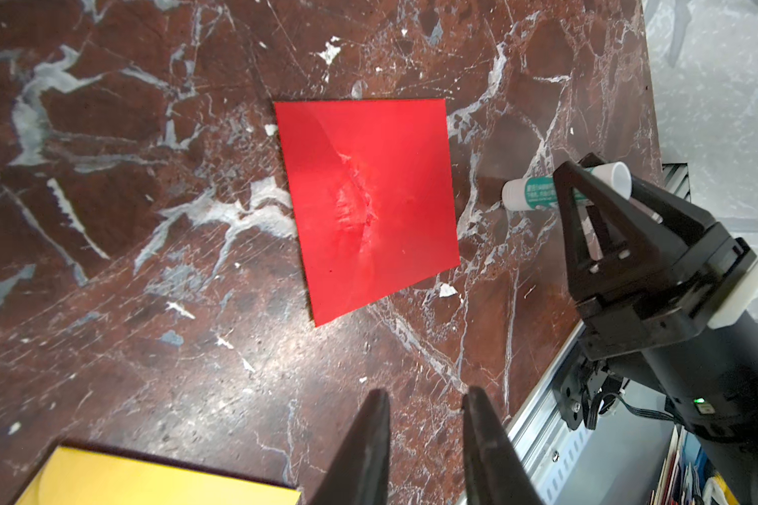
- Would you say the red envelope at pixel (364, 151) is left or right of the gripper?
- Left
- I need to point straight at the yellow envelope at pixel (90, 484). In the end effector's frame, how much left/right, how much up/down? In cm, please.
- 13.3 centimeters left; 6.0 centimeters down
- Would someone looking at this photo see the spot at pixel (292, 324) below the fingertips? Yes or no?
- No
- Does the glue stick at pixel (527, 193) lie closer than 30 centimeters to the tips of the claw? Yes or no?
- Yes
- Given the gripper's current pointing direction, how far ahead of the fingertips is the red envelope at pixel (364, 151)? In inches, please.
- 4.9 inches
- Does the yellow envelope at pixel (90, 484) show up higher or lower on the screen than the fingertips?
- Lower
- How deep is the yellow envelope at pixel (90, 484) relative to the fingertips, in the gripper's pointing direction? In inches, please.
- 0.4 inches
